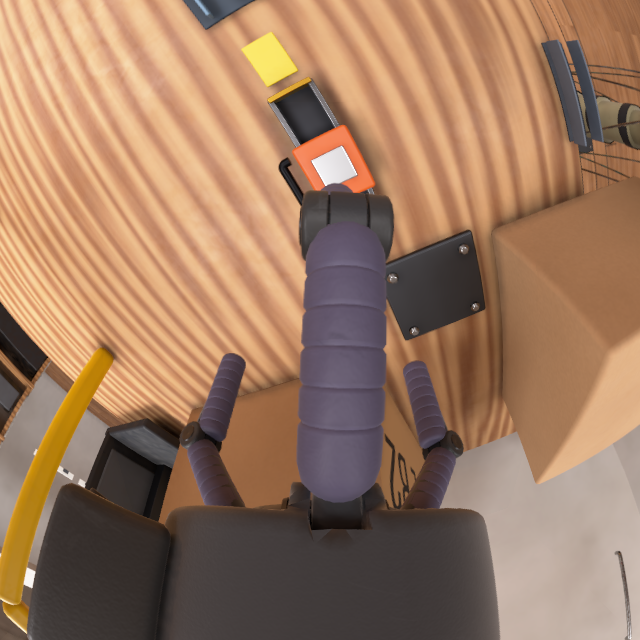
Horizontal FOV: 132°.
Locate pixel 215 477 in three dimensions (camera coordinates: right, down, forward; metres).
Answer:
(-0.038, 0.058, 0.086)

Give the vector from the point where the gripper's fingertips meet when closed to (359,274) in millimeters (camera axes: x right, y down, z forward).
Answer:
(2, -8, -91)

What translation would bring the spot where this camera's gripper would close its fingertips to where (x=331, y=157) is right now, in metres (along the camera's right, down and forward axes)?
(0.010, -0.196, 0.164)

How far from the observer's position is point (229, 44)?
228 mm

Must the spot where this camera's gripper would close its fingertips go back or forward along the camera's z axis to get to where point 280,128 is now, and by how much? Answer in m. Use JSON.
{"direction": "forward", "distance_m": 0.183}

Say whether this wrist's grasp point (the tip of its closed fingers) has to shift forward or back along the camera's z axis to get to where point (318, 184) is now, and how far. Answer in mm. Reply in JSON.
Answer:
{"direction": "forward", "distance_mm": 190}

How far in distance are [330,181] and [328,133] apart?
0.062 m

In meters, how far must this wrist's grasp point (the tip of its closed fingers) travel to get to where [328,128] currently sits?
0.307

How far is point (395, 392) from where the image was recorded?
2.175ft

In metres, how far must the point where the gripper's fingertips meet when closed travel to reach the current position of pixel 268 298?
0.377

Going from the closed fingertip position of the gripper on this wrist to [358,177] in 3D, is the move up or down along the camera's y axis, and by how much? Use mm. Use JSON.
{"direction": "up", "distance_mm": 179}

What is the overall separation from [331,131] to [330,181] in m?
0.064

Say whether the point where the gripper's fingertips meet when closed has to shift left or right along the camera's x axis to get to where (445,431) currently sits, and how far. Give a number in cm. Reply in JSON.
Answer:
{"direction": "right", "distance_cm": 5.4}

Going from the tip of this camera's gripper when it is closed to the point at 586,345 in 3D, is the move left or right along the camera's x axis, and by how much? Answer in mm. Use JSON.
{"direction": "right", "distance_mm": 287}

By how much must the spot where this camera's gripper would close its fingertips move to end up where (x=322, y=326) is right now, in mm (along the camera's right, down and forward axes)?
(-3, 0, -91)

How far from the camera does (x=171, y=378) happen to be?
2.155 feet

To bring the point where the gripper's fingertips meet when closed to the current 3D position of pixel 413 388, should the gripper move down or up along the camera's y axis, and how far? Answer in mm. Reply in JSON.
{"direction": "down", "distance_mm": 33}

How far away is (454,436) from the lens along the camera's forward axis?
10.9cm

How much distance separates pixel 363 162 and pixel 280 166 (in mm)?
101

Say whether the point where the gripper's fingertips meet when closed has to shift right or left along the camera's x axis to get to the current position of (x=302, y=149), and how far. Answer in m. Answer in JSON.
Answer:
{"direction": "left", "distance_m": 0.025}
